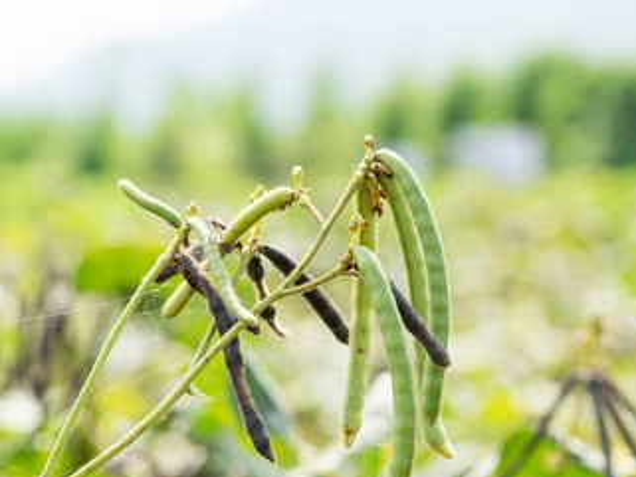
The dried brown bean pod at (228, 355) width in millimetres? No need to be exact.
Answer:
~6 mm
How far should the jaws open to grab the cluster of bean pods at (365, 299) in millimetres? No need to be exact.
Answer:
~91 mm
How much distance separates the camera from the cluster of bean pods at (365, 299) in millimetres? No need to be exact.
Answer:
~550 mm
What is the direct line distance between the dried brown bean pod at (228, 355) and the green stem at (100, 369) in millimetres? No need to be exact.
Answer:
~45 mm
The cluster of bean pods at (365, 299) — real length in millimetres? No need to be exact.
Answer:
~139 mm
What is the true length of the dried brown bean pod at (228, 355), not its size in pixels in millimetres? No need to be exact.
Answer:
~72 mm
Give the 3D distance separating the green bean pod at (399, 394) and the cluster of bean pods at (365, 299). In millimetres, please. No need to be exact.
Answer:
~50 mm
